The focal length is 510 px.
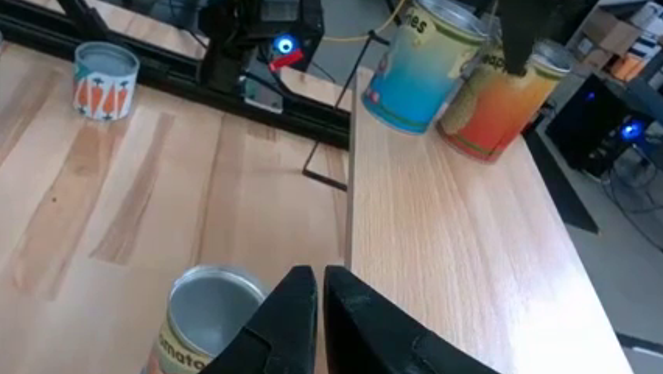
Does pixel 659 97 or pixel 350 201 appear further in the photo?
pixel 659 97

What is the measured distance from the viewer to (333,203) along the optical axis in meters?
0.589

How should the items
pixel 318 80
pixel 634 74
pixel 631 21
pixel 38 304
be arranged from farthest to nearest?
pixel 631 21 → pixel 634 74 → pixel 318 80 → pixel 38 304

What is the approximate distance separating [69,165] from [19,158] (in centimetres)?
4.3

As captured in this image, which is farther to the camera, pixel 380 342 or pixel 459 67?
pixel 459 67

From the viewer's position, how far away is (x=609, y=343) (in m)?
0.342

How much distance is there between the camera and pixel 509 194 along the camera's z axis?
17.81 inches

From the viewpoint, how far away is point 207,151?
56.0 cm

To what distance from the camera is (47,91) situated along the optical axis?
519mm

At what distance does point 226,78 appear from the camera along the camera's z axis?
0.620m

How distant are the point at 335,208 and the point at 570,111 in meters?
3.599

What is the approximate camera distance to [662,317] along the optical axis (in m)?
2.508

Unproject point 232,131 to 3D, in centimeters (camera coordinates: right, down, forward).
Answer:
(-12.1, -6.7, 61.1)

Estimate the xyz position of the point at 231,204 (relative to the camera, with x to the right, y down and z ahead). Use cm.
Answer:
(-10.3, 1.8, 51.0)

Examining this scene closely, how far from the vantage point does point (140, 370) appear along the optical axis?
0.337 metres

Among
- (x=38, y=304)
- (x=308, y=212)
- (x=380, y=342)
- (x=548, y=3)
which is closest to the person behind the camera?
(x=380, y=342)

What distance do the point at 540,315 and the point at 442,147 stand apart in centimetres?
18.0

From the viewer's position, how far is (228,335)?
281 millimetres

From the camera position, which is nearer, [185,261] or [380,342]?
[380,342]

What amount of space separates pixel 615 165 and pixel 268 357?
425.6cm

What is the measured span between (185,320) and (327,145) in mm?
429

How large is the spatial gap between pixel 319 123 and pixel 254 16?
0.574 feet

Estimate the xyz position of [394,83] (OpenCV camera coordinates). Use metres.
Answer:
(0.051, -0.086, 0.434)
